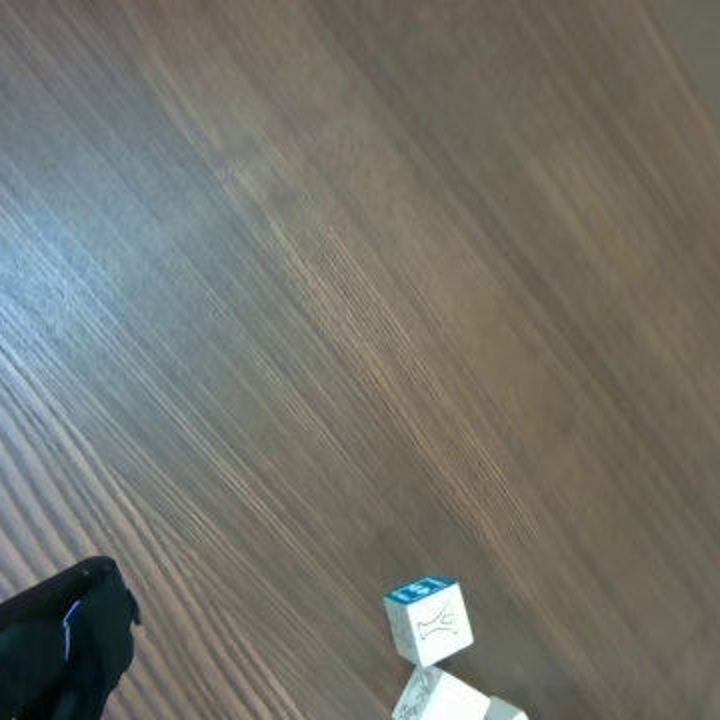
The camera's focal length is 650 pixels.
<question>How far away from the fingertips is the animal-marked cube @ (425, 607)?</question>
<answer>About 0.225 m.</answer>
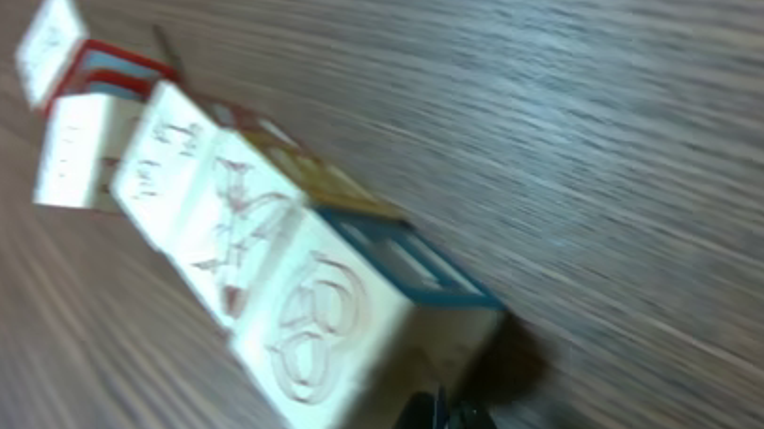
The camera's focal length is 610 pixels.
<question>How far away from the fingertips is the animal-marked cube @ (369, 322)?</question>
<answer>About 0.020 m.</answer>
